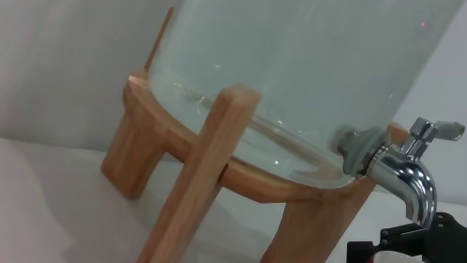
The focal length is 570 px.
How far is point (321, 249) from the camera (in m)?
0.393
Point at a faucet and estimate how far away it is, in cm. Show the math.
Position in the image: (395, 166)
Opposite edges: (334, 138), (428, 171)
Apparent size = sqrt((428 - 334)^2 + (171 - 138)^2) = 100 px
Real size ≈ 5.2 cm
Distance from the camera = focal length * real size / apparent size = 570 * 5.2 / 100 = 29.6 cm
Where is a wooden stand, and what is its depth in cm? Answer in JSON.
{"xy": [318, 215], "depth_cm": 37.3}
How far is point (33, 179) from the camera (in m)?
0.373
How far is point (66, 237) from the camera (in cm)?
33.3
